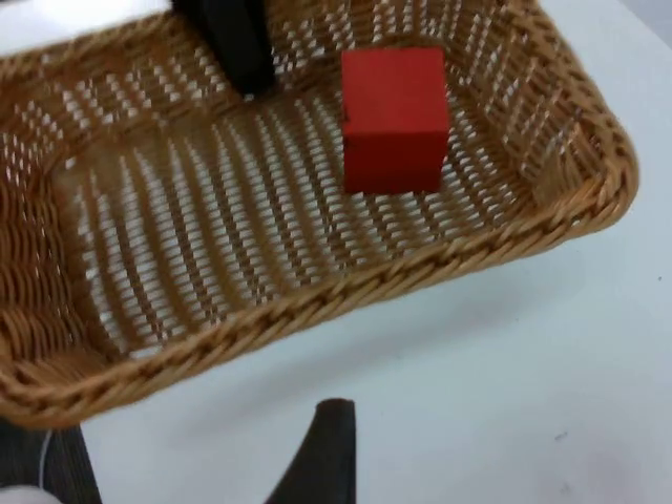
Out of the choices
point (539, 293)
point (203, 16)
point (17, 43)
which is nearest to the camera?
point (203, 16)

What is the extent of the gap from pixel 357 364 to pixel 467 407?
0.090 meters

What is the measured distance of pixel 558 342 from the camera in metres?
0.525

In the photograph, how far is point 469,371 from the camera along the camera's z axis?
19.99 inches

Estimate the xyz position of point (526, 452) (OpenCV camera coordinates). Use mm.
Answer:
(141, 134, 473)

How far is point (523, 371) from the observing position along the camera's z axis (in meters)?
0.509

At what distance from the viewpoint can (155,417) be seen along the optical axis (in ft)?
1.565

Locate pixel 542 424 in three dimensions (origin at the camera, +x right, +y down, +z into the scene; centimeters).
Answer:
(15.6, 11.6, 48.5)

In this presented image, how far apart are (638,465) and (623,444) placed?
0.057ft

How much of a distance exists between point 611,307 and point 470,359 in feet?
0.445

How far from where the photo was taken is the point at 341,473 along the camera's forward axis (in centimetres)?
8.7

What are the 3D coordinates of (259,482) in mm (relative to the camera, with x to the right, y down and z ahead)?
(-53, 150, 454)

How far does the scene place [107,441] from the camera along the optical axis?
46.6 cm

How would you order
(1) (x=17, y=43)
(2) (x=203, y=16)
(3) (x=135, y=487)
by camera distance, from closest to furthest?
(2) (x=203, y=16)
(3) (x=135, y=487)
(1) (x=17, y=43)

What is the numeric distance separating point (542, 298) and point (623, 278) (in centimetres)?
7.7

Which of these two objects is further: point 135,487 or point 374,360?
point 374,360

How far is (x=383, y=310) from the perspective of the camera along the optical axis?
1.758 ft

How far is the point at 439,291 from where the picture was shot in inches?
21.59

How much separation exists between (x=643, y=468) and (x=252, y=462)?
0.283 meters

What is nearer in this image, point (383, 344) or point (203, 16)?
point (203, 16)

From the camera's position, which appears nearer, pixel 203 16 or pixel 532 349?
pixel 203 16

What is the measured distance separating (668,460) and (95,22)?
710mm

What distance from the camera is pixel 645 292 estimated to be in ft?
1.822
